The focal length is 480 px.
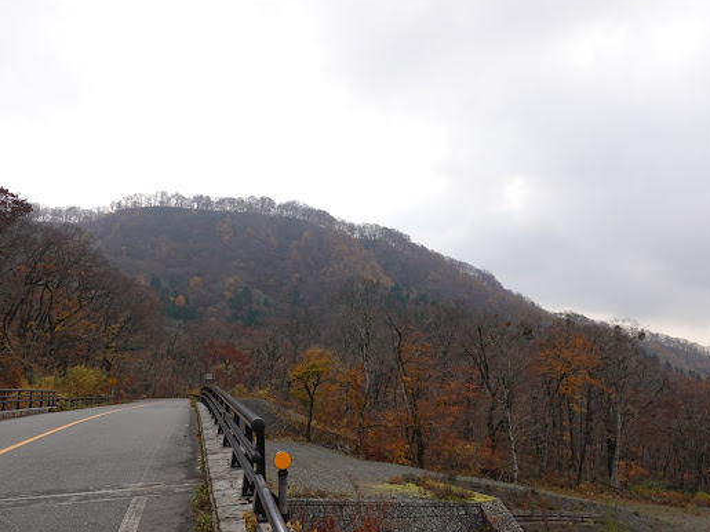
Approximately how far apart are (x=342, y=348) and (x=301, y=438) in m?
20.0

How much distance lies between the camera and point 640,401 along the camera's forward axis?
152 ft

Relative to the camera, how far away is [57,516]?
5.26m

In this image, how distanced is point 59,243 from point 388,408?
95.1 feet

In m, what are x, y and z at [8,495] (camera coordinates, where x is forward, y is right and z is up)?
(5.97, -4.49, -2.99)

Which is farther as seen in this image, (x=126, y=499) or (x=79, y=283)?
(x=79, y=283)

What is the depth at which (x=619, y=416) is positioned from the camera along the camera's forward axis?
132ft

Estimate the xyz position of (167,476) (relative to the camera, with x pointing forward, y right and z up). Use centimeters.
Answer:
(777, -314, -352)

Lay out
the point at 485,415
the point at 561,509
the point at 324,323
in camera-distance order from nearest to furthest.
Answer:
the point at 561,509
the point at 485,415
the point at 324,323

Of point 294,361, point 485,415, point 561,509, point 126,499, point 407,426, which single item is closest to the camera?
point 126,499

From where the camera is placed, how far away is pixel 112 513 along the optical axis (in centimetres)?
551

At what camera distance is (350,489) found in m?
16.5

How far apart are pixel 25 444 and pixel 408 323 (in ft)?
96.6

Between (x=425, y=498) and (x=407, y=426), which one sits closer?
(x=425, y=498)

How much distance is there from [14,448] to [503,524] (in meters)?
16.6

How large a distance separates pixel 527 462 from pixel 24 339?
44.5 metres

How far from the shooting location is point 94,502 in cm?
590

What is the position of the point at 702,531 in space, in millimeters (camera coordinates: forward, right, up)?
(25750, 18647, -14294)

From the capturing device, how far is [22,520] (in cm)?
505

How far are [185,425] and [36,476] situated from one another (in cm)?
976

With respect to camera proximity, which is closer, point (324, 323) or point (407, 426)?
point (407, 426)

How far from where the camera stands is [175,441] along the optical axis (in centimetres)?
1193

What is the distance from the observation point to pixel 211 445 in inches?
387
